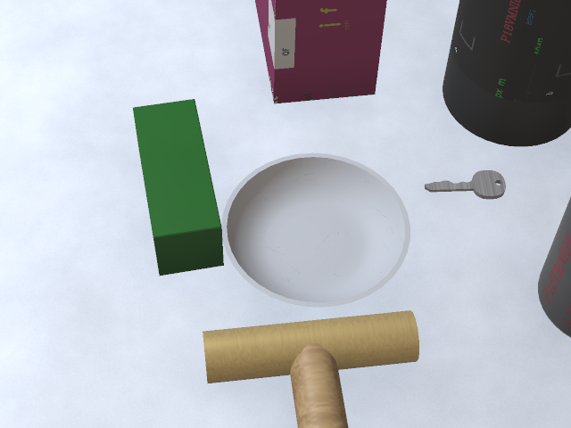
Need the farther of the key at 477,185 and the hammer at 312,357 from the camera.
key
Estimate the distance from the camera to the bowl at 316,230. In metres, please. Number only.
0.603
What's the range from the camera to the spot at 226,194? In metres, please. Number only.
0.622
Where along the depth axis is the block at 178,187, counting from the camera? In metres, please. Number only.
0.576
